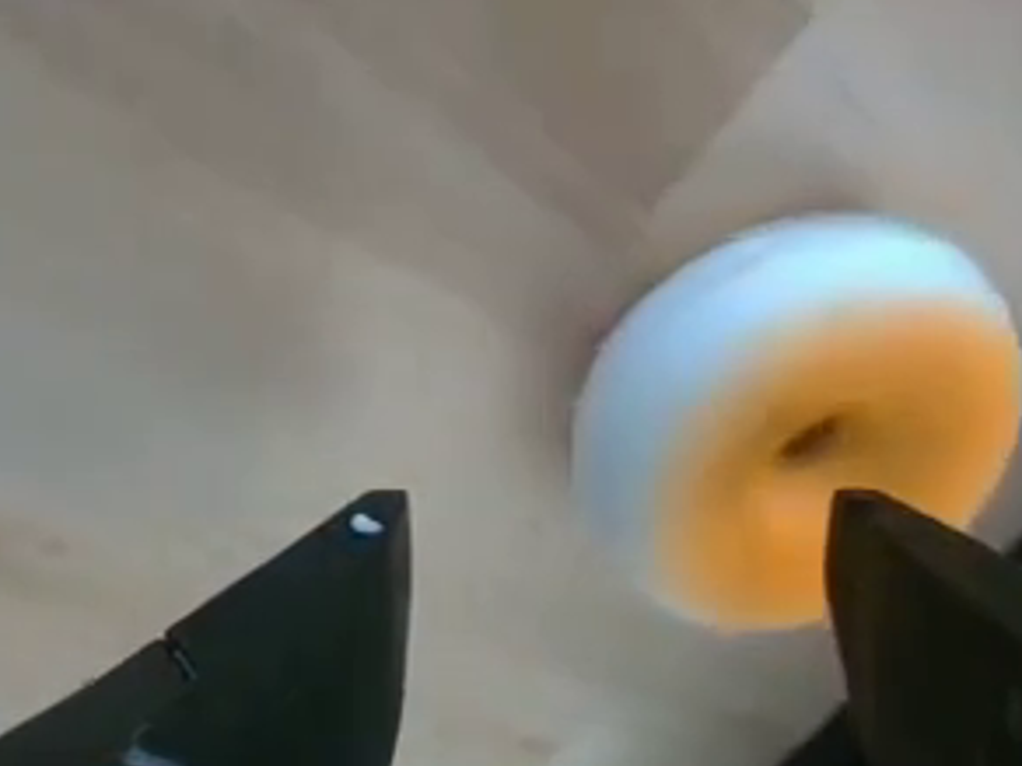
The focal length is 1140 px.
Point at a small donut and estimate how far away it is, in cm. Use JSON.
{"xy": [810, 369], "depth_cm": 11.0}
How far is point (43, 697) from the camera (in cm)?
12.4
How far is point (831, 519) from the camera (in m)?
0.12
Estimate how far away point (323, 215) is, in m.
0.10
